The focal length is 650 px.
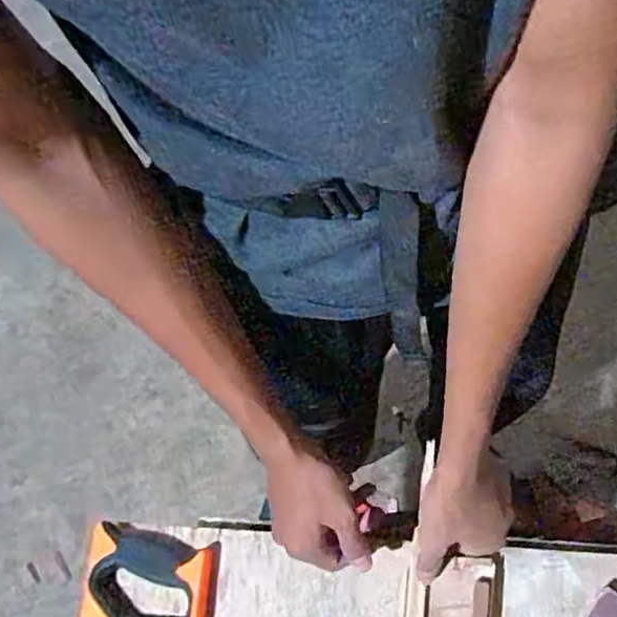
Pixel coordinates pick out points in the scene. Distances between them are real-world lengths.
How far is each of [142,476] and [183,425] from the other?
141mm

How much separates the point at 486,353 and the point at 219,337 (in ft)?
0.64

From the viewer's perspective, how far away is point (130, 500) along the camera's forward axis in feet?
4.77

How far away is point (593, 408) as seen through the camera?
1326 millimetres

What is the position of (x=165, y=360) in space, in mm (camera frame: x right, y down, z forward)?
(-300, 127, 1528)

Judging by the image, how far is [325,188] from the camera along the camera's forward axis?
403mm

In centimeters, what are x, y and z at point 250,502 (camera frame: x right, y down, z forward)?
(-11.4, 39.9, 133.5)

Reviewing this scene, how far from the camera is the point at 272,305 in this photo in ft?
1.72

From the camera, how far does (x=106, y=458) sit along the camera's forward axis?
4.970 ft

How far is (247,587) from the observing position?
24.21 inches

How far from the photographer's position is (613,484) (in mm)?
1229

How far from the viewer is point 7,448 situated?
1569 mm

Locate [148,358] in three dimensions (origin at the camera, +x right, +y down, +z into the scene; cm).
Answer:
(-33.6, 12.3, 153.5)

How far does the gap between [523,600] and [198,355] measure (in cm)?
35.9

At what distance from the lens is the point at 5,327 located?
5.553 ft

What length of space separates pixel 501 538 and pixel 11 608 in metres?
1.23
